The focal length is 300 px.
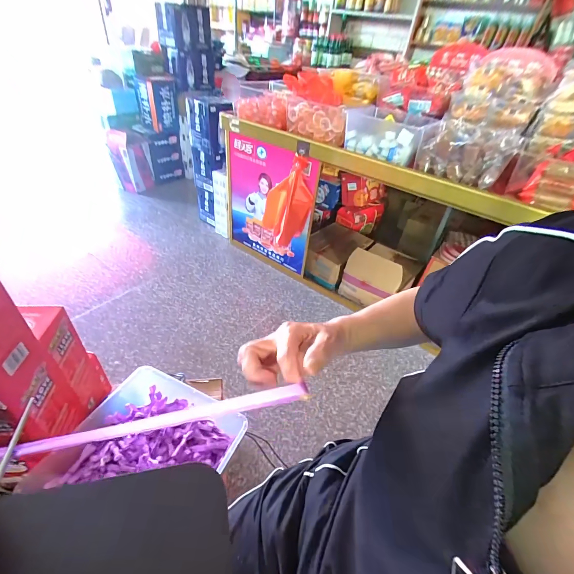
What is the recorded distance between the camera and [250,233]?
177.7 cm

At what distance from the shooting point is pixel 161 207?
2.397 m

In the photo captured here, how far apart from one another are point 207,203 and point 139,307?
925mm

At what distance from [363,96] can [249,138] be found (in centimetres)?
59.6

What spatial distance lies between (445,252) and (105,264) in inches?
72.22

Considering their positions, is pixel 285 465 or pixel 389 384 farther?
pixel 389 384

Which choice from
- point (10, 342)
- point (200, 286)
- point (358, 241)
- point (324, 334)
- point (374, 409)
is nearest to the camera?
point (324, 334)

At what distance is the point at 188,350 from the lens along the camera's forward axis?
1248 mm

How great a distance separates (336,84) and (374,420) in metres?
1.635

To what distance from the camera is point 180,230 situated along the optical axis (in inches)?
81.44

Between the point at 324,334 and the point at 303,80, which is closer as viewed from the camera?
the point at 324,334

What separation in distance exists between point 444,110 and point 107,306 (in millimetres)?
1768

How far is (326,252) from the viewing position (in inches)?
66.70

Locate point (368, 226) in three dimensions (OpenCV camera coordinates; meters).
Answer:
(0.572, -0.421, 2.083)

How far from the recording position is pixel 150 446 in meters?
0.600

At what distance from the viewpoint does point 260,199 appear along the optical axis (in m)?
1.620

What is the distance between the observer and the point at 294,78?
4.603 ft

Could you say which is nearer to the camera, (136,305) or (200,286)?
(136,305)

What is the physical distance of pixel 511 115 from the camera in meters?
1.194

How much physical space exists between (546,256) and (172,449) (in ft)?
2.209

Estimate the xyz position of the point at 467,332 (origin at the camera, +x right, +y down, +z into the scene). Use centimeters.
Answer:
(14.4, 3.6, 23.8)

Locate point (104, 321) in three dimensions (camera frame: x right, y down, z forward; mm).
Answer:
(-840, 157, 1372)

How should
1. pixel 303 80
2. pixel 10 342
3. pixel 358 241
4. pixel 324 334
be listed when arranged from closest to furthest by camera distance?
pixel 324 334 < pixel 10 342 < pixel 303 80 < pixel 358 241
